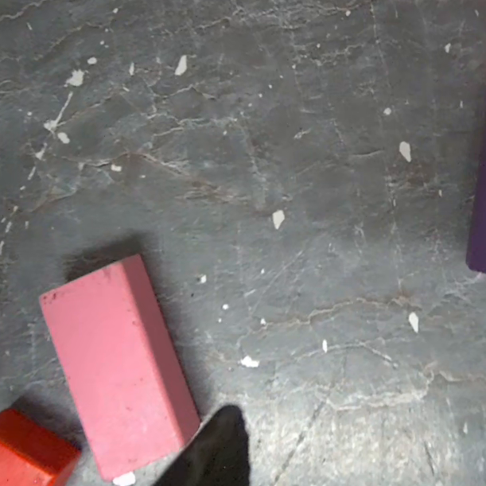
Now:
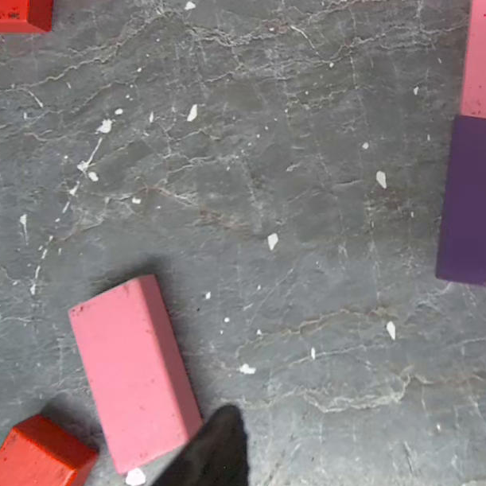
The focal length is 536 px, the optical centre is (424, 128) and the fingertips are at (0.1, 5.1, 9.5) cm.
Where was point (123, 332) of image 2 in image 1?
[106, 322]
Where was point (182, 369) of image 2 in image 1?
[175, 363]
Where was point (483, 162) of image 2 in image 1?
out of view
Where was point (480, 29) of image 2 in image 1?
out of view
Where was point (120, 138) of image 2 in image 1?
[94, 92]
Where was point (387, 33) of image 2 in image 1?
out of view
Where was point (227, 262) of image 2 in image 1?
[225, 241]
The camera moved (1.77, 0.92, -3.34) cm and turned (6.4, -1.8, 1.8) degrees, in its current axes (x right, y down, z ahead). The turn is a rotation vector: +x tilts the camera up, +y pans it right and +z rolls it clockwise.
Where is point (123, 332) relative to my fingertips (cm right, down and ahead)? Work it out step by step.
Match in image 1: (106, 322)
Lens distortion: small
With the camera's turn undone = (106, 322) rotated by (-6.4, 1.8, -1.8) degrees = (121, 399)
Parallax in y = 399 - 332 = 67 px
Pixels from centre = 399 - 128 = 271 px
Depth = (focal length * move down - pixels from centre * move ahead) / parallax = (536 * 0.92 - 271 * (-3.34)) / 67 = (493.12 - (-905.14)) / 67 = 1398.26 / 67 = 20.9 cm
Right of the camera ~ -11.7 cm
Down from the camera ~ 7.4 cm
From the fingertips = (right, down, depth) - fingertips = (-11.7, 7.4, 20.9) - (0.1, 5.1, 9.5) = (-11.8, 2.3, 11.4) cm
If I closed now, would that point be between the fingertips? no
